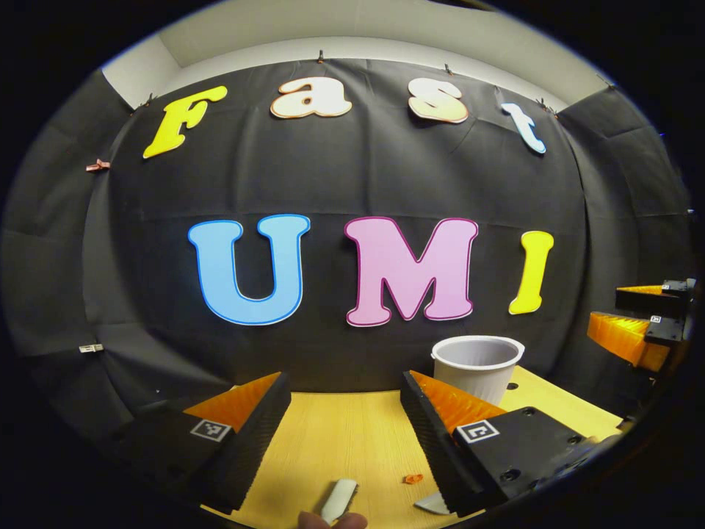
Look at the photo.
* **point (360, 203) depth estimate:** 483 millimetres
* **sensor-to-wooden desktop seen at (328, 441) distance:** 399 millimetres
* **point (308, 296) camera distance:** 506 millimetres
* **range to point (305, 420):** 479 millimetres
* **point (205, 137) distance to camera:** 441 millimetres
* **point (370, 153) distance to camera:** 483 millimetres
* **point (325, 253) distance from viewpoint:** 494 millimetres
